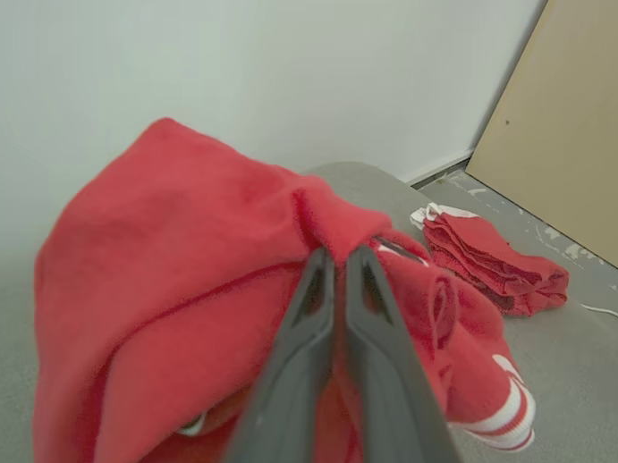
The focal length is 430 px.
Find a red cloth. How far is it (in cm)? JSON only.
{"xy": [523, 281], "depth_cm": 44.5}
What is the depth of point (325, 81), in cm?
72.3
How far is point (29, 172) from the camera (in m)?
0.457
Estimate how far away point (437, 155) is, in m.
1.218
